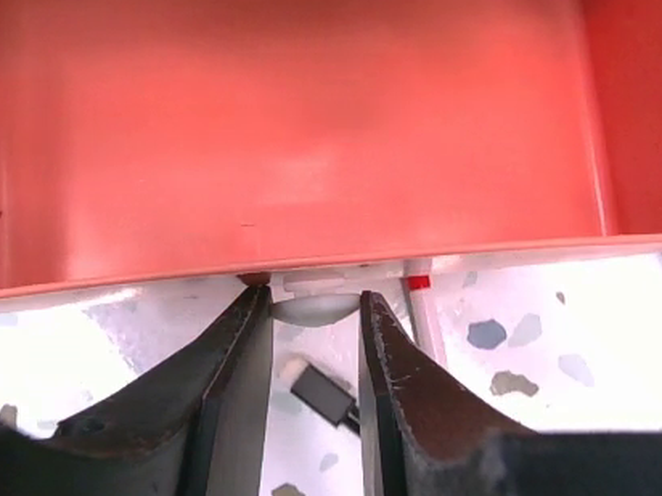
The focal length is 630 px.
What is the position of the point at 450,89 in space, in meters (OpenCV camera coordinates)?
(0.036, -0.048, 0.187)

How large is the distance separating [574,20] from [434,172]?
6.6 cm

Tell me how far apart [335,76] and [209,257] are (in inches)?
2.56

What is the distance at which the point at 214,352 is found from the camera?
108 mm

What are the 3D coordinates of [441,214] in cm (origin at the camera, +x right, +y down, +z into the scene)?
(3.2, -1.0, 18.3)

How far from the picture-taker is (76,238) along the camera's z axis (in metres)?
0.177

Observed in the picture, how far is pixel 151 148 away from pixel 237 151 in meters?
0.024

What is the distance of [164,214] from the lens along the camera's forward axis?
17.9cm

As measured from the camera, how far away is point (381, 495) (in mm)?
74

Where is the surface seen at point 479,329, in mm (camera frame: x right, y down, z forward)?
(60, 33, 254)

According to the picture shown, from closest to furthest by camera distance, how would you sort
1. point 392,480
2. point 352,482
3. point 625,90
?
point 392,480 → point 625,90 → point 352,482

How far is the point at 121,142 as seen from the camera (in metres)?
0.180

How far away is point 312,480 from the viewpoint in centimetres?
24.4

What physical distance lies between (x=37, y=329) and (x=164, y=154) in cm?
11.3

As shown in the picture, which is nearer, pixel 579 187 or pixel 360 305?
pixel 360 305

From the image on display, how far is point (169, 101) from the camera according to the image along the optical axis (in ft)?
0.596

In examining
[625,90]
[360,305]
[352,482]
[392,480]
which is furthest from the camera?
[352,482]

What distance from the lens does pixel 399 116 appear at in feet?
0.608

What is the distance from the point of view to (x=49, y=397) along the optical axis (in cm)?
24.6

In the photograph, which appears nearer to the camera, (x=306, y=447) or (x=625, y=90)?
(x=625, y=90)
